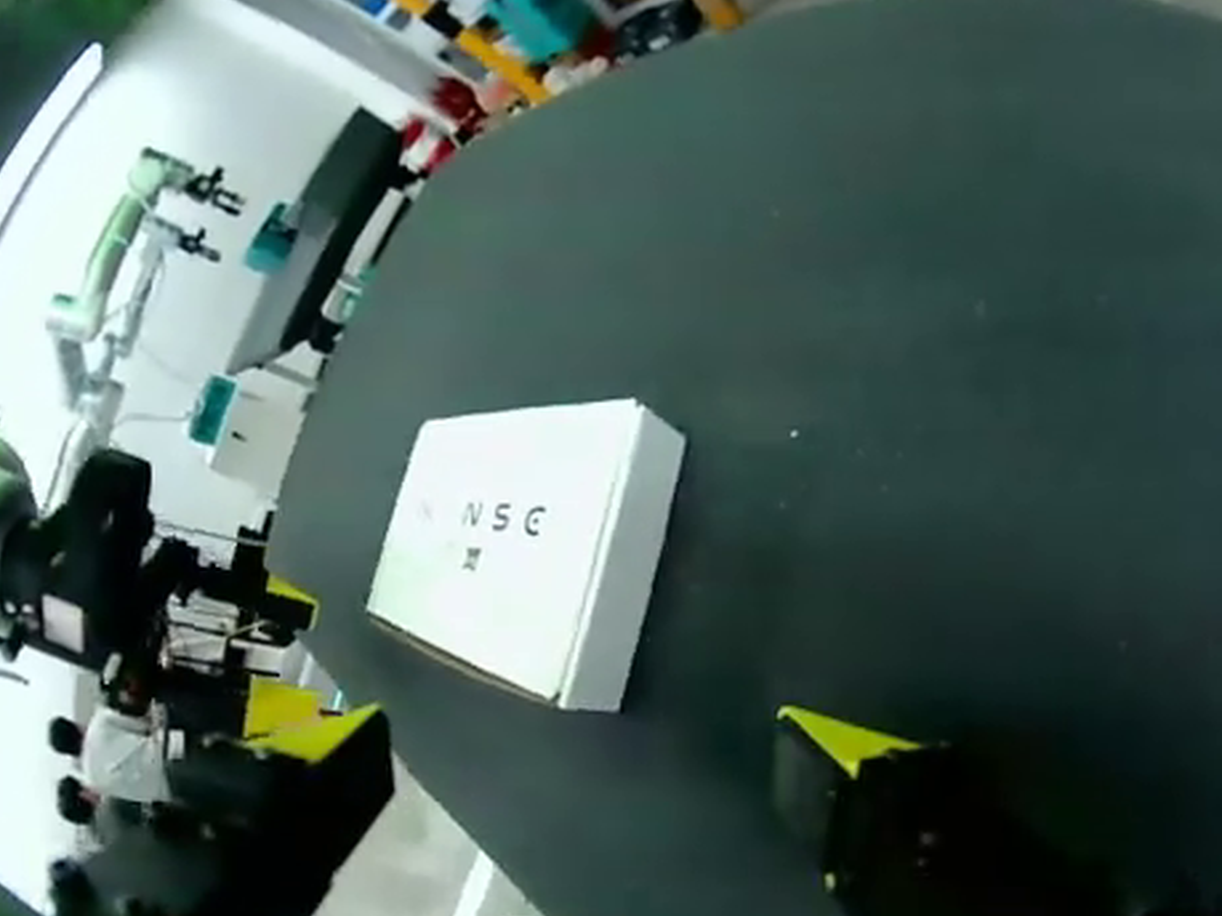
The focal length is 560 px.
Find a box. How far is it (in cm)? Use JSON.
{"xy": [525, 544], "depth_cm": 28.6}
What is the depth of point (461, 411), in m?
0.450
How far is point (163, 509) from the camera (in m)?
2.463
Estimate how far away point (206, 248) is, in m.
1.633
